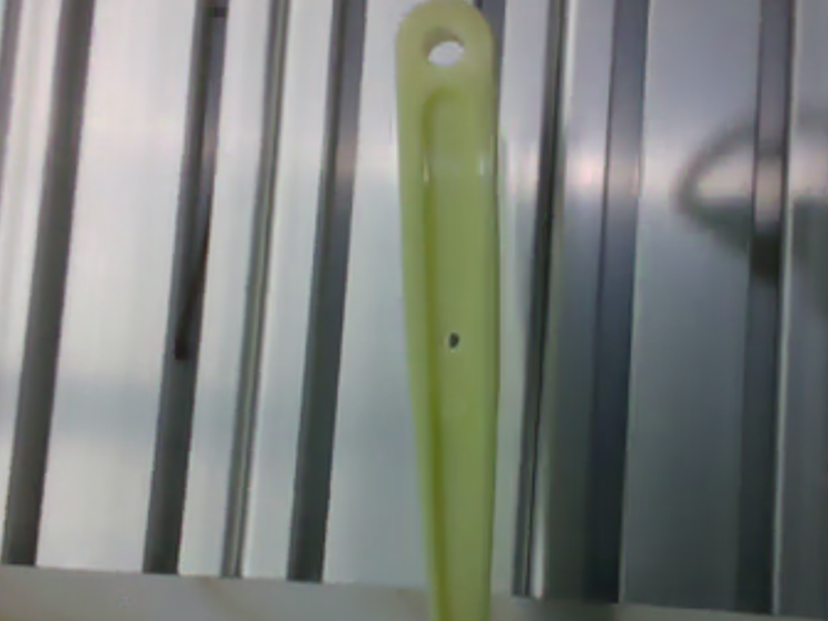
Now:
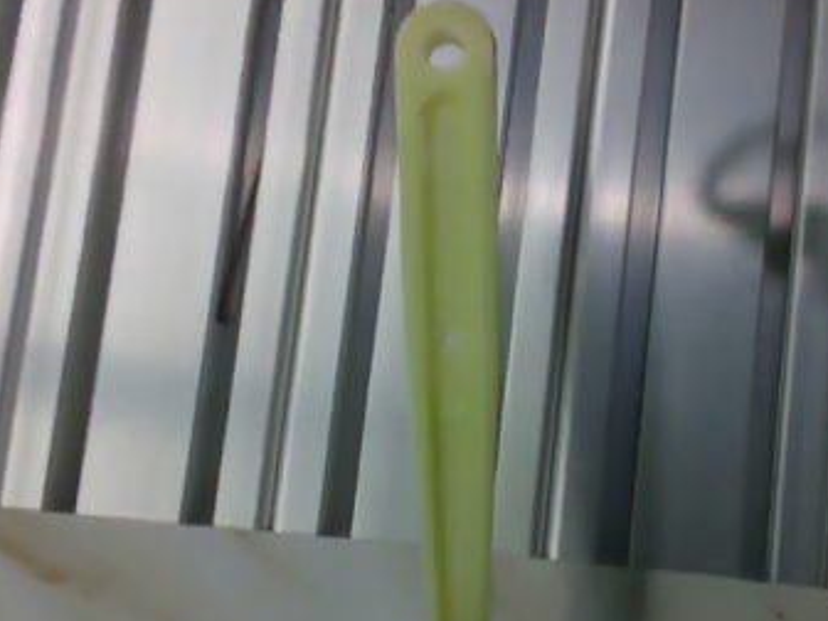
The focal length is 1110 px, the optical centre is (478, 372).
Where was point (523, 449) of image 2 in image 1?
[500, 478]
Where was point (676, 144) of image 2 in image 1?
[650, 143]
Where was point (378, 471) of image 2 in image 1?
[348, 508]
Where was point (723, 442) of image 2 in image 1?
[713, 462]
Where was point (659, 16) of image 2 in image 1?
[628, 8]
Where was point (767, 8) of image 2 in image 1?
out of view
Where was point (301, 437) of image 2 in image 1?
[267, 474]
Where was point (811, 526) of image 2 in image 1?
[812, 549]
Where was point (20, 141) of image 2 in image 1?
out of view
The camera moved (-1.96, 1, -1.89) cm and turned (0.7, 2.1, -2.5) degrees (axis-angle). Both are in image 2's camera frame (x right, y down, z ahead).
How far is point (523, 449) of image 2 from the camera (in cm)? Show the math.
Match in image 1: (500, 478)
Lens distortion: small
Without the rotation = (500, 478) rotated by (-0.7, -2.1, 2.5) degrees = (454, 492)
Disparity in x = 454 - 523 = -69 px
Pixels from centre = 454 - 478 = -24 px
Depth = (focal length × move right - pixels from centre × move ahead) / disparity = (1110 × (-1.96) - (-24) × (-1.89)) / (-69) = (-2175.6 - 45.36) / (-69) = -2220.96 / (-69) = 32.2 cm
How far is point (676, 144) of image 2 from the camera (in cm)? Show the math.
Match in image 1: (650, 143)
Lens distortion: small
Without the rotation = (650, 143) rotated by (-0.7, -2.1, 2.5) degrees = (618, 165)
Disparity in x = 618 - 676 = -58 px
Pixels from centre = 618 - 478 = 140 px
Depth = (focal length × move right - pixels from centre × move ahead) / disparity = (1110 × (-1.96) - 140 × (-1.89)) / (-58) = (-2175.6 - (-264.6)) / (-58) = -1911 / (-58) = 32.9 cm
